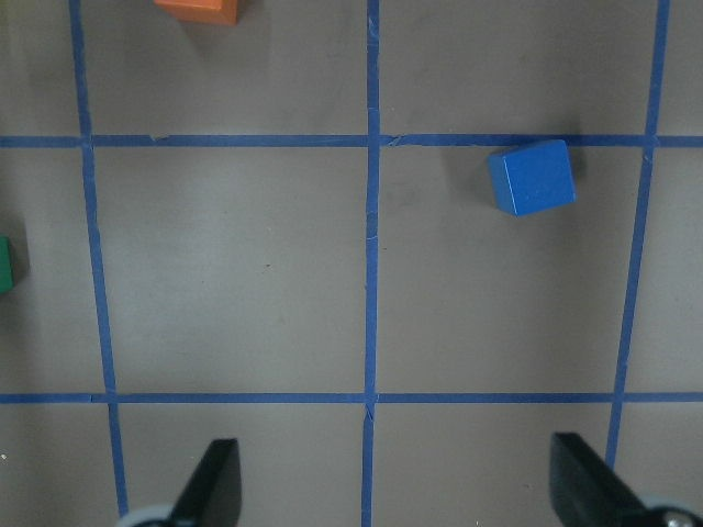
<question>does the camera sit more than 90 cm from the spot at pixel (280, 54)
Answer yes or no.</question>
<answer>No</answer>
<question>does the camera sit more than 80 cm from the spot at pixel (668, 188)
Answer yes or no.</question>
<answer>No</answer>
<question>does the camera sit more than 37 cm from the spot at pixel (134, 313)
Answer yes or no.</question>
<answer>Yes</answer>
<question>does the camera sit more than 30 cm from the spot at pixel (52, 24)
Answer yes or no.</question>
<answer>Yes</answer>
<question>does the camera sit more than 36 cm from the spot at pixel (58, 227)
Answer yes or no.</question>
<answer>Yes</answer>
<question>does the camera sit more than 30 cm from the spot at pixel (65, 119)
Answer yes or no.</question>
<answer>Yes</answer>
